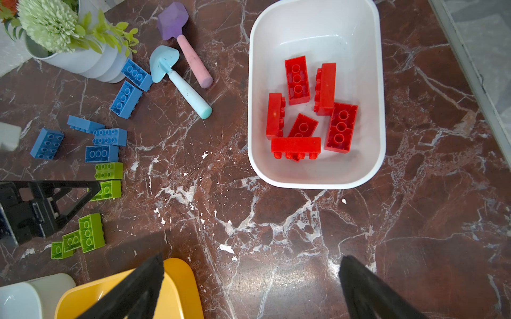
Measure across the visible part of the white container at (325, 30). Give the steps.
Real size ≈ 16.3 cm
Opposite edges: (248, 94), (383, 94)
Size in the image = 383 - 248 = 135 px
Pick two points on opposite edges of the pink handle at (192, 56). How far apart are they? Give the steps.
Real size ≈ 10.7 cm
Opposite edges: (180, 35), (209, 86)
Size in the image = sqrt((209 - 180)^2 + (86 - 35)^2) = 59 px
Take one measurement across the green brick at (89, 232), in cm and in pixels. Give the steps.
Real size ≈ 4.5 cm
Opposite edges: (79, 234), (102, 230)
Size in the image = sqrt((102 - 79)^2 + (234 - 230)^2) = 23 px
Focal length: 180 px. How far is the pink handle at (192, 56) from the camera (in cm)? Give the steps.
Distance = focal length * real size / size in the image = 180 * 10.7 / 59 = 32.6 cm
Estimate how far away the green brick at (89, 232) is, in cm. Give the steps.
Distance = focal length * real size / size in the image = 180 * 4.5 / 23 = 35.2 cm
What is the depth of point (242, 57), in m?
0.332
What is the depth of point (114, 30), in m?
0.280
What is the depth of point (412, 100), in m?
0.260
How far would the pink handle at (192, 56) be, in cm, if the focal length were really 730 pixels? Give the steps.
Distance = focal length * real size / size in the image = 730 * 10.7 / 59 = 132.4 cm
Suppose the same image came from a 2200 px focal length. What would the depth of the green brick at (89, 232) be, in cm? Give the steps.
Distance = focal length * real size / size in the image = 2200 * 4.5 / 23 = 430.4 cm
